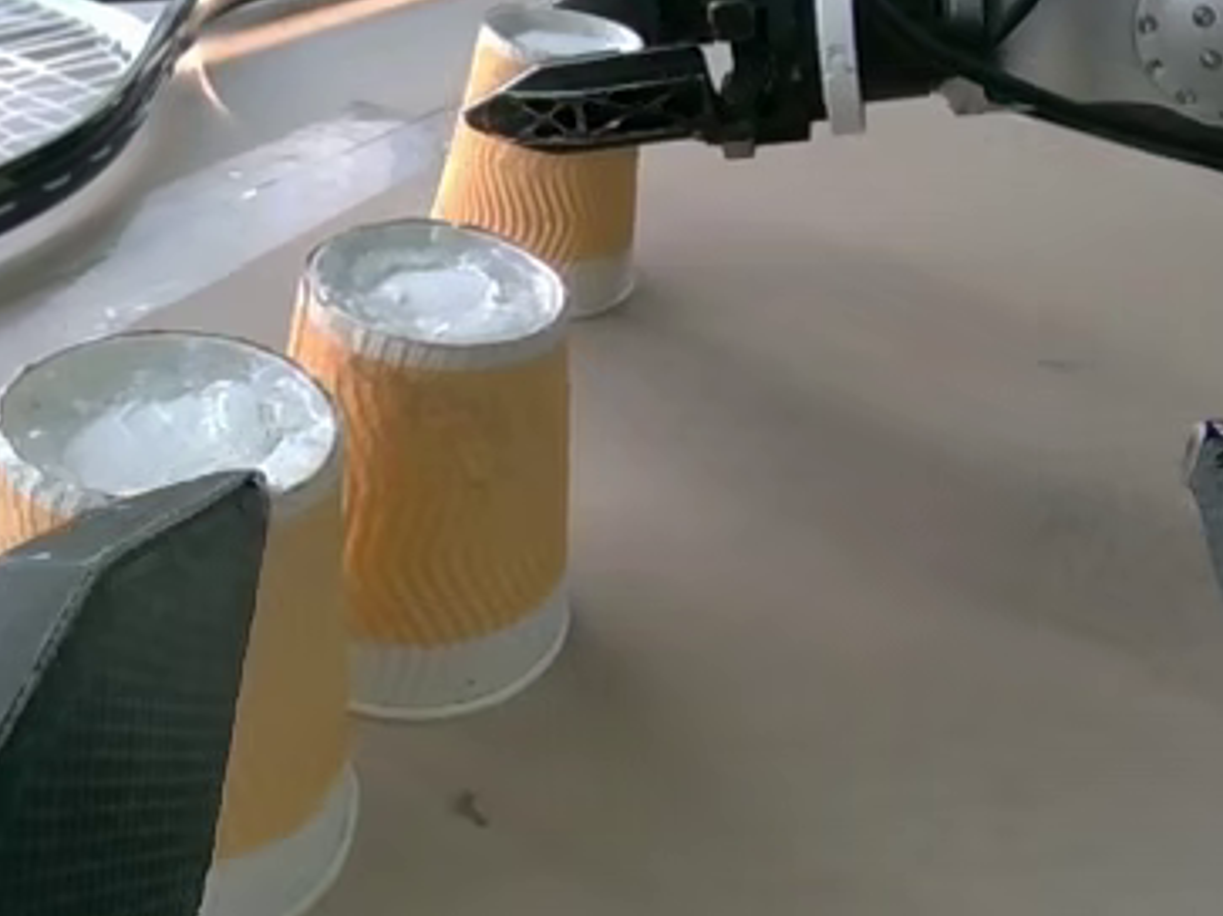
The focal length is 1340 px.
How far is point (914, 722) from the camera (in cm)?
29.7
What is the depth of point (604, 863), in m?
0.248
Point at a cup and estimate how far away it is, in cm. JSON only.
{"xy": [429, 324], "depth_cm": 24.7}
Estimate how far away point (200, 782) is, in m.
0.086
